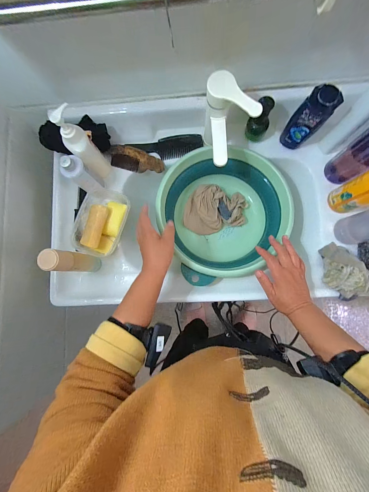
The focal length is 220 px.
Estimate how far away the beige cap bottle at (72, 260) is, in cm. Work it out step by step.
Edge pixels: (36, 260), (101, 261)
Physical size ≈ 13.2 cm
Size in pixels = sqrt((101 - 36)^2 + (261 - 260)^2) = 65 px
Distance = focal length * physical size / size in pixels = 220 * 13.2 / 65 = 44.7 cm
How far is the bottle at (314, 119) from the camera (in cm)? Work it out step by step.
Edge pixels: (336, 86), (284, 147)
Physical size ≈ 17.1 cm
Size in pixels = sqrt((336 - 284)^2 + (147 - 86)^2) = 80 px
Distance = focal length * physical size / size in pixels = 220 * 17.1 / 80 = 47.0 cm
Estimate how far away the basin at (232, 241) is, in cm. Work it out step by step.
Edge pixels: (155, 212), (294, 212)
Physical size ≈ 34.8 cm
Size in pixels = 294 - 155 = 139 px
Distance = focal length * physical size / size in pixels = 220 * 34.8 / 139 = 55.1 cm
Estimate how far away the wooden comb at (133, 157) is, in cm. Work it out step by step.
Edge pixels: (108, 153), (164, 167)
Physical size ≈ 15.1 cm
Size in pixels = sqrt((164 - 108)^2 + (167 - 153)^2) = 58 px
Distance = focal length * physical size / size in pixels = 220 * 15.1 / 58 = 57.3 cm
